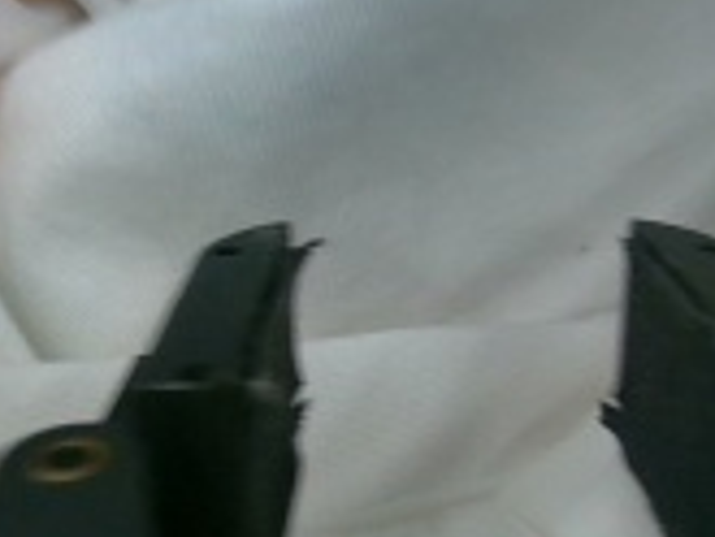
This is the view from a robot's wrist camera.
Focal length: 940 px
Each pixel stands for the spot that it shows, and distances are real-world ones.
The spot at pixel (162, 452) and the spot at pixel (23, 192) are 114 mm apart.
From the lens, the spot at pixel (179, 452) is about 75 mm away.
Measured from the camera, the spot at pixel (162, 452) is 74 mm away.
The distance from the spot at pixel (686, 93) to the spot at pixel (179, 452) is 142 mm.
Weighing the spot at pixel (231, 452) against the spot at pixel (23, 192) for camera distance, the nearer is the spot at pixel (231, 452).
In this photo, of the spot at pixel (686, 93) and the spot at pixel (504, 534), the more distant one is the spot at pixel (686, 93).
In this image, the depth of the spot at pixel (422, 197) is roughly 176 mm.
